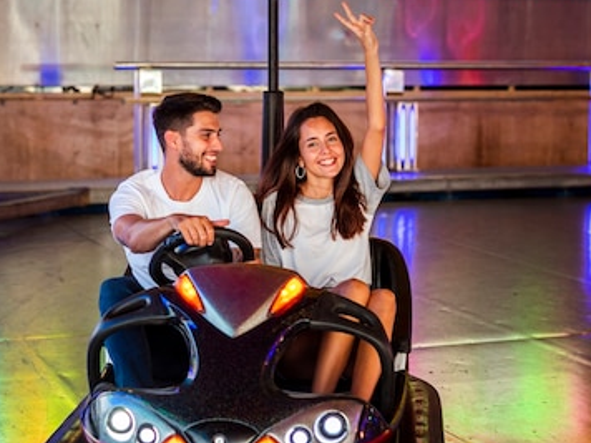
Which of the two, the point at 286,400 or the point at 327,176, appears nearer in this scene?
the point at 286,400

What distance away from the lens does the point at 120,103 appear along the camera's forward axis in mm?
10749

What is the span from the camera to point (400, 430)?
126 inches

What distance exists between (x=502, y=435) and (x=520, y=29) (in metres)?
8.64

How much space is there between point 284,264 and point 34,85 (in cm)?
754

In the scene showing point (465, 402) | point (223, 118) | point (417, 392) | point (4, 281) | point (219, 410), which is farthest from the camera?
point (223, 118)

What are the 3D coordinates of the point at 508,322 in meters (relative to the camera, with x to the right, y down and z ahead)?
(0.83, 0.39, 5.61)

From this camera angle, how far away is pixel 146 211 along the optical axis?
3.64 metres

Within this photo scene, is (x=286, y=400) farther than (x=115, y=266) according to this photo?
No

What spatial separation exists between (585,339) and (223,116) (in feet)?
19.0

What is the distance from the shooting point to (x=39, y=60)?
10934 mm

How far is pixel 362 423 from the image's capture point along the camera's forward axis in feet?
9.34

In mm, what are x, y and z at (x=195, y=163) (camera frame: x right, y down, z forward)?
(-251, -146, 3627)

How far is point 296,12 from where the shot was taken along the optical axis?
11.6 m

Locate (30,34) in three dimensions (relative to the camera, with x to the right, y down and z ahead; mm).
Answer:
(-1995, -1414, 10943)

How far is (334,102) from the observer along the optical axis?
36.5ft

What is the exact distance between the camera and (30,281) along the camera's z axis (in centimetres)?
657

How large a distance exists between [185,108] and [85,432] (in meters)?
1.00

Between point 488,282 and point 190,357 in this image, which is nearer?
point 190,357

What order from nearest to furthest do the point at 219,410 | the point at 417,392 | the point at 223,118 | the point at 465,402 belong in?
the point at 219,410 → the point at 417,392 → the point at 465,402 → the point at 223,118

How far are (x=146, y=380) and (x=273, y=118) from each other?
6.34 ft

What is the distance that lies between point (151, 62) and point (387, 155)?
1952 millimetres

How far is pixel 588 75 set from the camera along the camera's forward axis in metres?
12.2
